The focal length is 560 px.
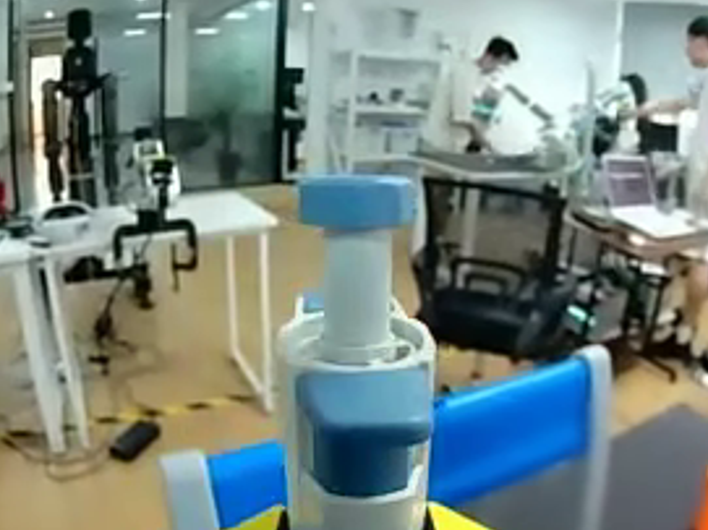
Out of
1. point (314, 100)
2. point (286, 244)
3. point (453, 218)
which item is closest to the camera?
point (453, 218)

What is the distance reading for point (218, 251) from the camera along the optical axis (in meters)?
3.828

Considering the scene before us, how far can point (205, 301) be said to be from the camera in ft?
9.913

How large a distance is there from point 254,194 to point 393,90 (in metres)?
1.785

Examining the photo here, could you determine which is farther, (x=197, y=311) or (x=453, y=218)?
(x=197, y=311)

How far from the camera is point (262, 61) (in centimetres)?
556.0

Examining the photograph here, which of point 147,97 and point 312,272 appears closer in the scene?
point 312,272

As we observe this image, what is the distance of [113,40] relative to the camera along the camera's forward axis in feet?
15.823

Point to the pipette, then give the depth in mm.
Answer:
(356, 408), 80 mm

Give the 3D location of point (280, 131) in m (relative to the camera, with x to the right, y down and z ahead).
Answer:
(-0.784, -1.445, 5.858)

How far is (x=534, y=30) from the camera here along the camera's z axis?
5127 mm

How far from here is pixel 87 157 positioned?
2.698 meters

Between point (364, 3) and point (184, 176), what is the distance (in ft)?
8.267

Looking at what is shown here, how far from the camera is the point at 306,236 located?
424.5cm

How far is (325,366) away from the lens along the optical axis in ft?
0.275

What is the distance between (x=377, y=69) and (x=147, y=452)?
384.6cm

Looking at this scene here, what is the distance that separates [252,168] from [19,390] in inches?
162.20

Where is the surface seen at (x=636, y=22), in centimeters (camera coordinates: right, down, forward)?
(303.6, -268.7, 506.4)
